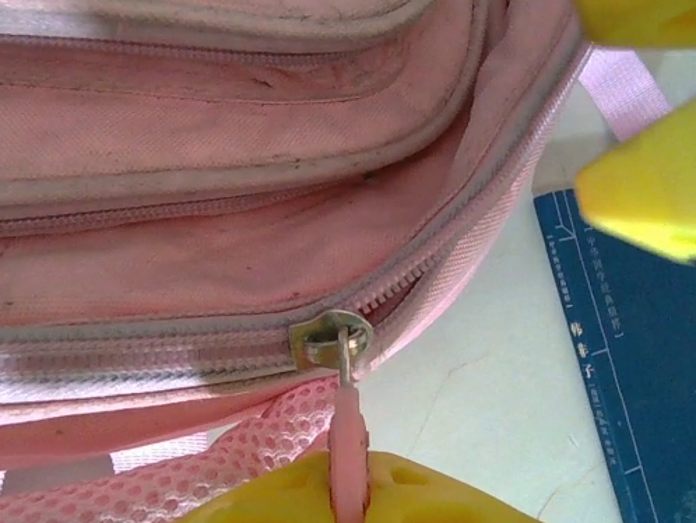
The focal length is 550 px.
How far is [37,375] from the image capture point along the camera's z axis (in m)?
0.088

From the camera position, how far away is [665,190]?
14.0 cm

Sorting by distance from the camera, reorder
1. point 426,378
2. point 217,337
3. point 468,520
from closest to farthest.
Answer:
1. point 468,520
2. point 217,337
3. point 426,378

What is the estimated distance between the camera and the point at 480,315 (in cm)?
21.7

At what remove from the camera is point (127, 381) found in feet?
0.301

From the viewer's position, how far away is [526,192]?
0.239m

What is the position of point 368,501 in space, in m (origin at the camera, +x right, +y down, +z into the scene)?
(0.003, 0.032, 0.073)

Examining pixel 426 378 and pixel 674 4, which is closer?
pixel 674 4

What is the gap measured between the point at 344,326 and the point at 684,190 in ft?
0.325

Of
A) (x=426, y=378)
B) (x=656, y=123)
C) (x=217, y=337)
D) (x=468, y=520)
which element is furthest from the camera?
(x=426, y=378)

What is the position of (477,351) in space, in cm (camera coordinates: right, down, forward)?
(5.0, 3.5, 21.4)

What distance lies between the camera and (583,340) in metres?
0.230

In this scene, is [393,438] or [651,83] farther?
[651,83]

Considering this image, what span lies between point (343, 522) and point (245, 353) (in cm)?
3.9

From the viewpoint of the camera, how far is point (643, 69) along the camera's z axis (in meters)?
0.264

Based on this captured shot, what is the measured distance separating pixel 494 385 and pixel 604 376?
0.052 m

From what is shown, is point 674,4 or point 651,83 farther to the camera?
point 651,83

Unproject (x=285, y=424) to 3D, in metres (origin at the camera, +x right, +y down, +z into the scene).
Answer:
(-0.015, 0.040, 0.133)

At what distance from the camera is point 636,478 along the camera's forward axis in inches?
8.77

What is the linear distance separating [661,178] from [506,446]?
11.7 centimetres

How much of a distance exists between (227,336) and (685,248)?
0.389 feet

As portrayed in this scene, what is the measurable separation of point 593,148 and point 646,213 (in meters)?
0.130

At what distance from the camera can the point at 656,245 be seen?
146 mm
